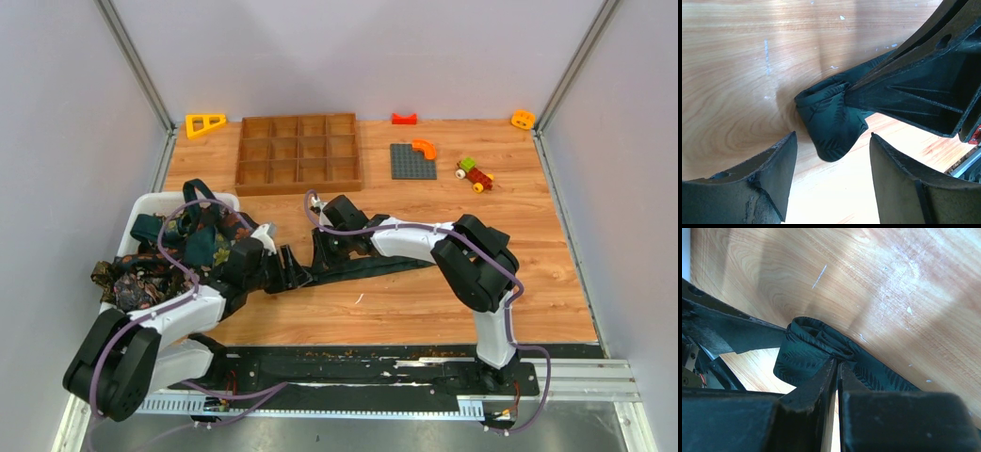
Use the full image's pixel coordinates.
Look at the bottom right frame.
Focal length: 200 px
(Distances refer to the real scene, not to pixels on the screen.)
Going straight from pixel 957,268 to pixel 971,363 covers 5.2 centimeters.
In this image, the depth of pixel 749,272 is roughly 20.0 centimeters.
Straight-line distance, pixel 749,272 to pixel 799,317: 8.2 centimeters.
